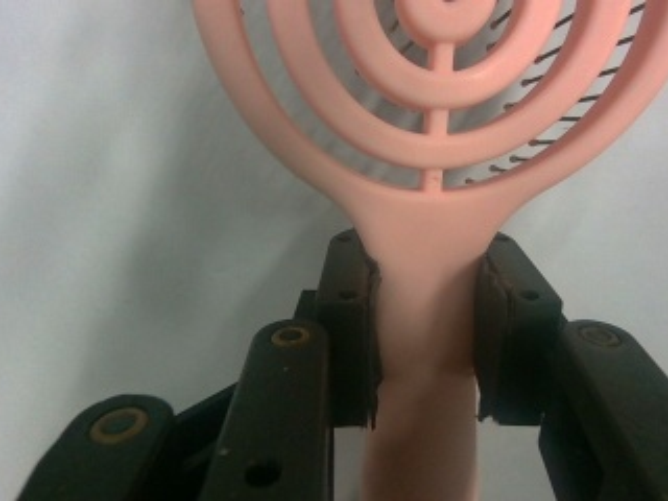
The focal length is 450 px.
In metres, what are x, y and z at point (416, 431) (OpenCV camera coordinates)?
(0.016, 0.036, 0.088)

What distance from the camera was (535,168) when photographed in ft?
0.247

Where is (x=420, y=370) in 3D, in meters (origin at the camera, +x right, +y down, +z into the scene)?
(0.017, 0.023, 0.087)

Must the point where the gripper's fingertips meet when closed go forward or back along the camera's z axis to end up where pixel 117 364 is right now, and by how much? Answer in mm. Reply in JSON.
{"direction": "forward", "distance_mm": 18}

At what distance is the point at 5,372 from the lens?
0.438ft

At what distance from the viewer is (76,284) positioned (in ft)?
0.418

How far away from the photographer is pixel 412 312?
0.084 m

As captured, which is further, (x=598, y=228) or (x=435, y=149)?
(x=598, y=228)

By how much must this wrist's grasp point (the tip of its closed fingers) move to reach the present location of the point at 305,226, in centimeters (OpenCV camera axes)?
(-2.7, -1.4, 0.7)

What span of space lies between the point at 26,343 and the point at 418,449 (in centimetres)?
11.1

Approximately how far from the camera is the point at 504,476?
0.126 metres

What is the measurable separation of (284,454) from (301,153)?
0.150 feet

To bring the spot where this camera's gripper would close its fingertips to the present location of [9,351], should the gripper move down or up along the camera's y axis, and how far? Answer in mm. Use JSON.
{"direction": "down", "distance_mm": 20}

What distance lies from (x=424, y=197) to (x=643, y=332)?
0.283ft

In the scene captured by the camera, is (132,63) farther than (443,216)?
Yes

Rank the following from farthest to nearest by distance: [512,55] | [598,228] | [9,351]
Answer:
1. [9,351]
2. [598,228]
3. [512,55]

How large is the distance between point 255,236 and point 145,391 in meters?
0.054

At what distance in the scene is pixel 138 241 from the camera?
0.124 meters

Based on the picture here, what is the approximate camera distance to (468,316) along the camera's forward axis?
85mm

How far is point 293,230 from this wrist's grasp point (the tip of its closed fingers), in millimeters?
34

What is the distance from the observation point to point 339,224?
118mm

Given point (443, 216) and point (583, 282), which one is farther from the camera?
point (583, 282)

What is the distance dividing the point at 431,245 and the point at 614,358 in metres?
0.033

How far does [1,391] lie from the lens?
0.135 meters

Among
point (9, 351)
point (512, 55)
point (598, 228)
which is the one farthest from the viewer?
point (9, 351)

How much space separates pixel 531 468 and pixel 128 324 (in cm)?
12.0

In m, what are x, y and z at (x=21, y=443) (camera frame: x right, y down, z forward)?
(-0.088, 0.055, 0.137)
